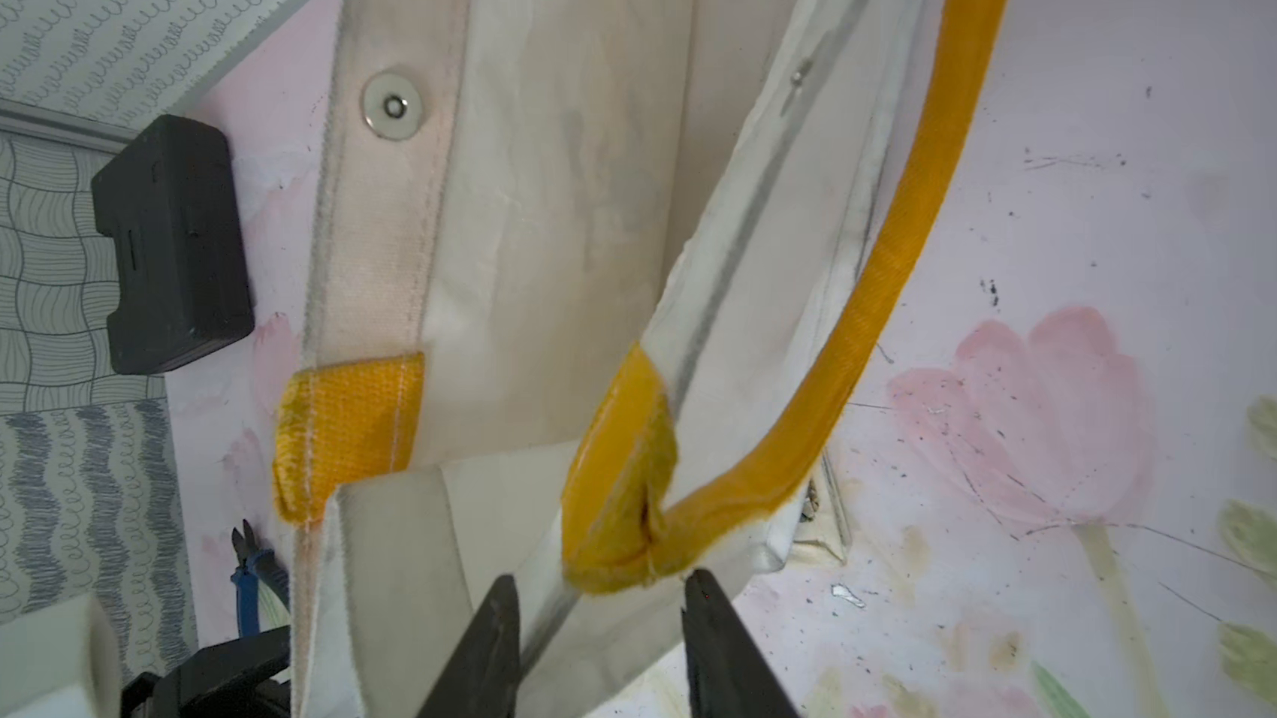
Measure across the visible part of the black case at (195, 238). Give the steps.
True size ≈ 14.6 cm
Edges: (116, 250), (241, 232)
Size in pixels = √((241 − 116)² + (250 − 232)²) = 126 px
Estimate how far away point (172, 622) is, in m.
0.632
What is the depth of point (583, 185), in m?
0.225
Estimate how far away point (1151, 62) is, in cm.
23.5
